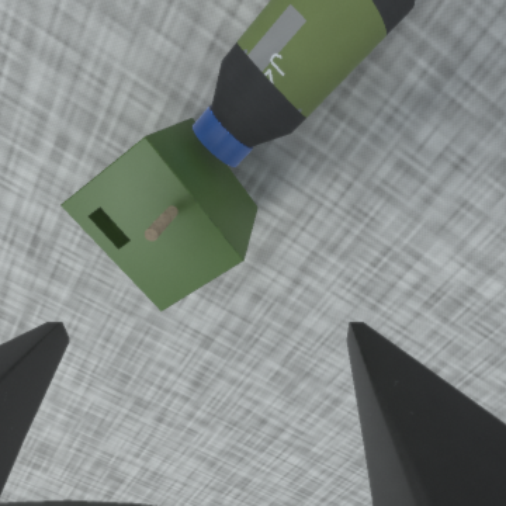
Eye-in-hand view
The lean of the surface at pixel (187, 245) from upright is 90°.
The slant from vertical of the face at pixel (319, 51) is 74°.
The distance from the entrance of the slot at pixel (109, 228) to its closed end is 0.3 inches.
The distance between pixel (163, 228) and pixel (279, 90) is 3.1 inches.
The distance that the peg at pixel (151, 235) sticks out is 1.0 inches.
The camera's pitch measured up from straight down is 26°.
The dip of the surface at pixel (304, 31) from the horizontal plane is 8°.
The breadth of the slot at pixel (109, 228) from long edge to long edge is 0.3 inches.
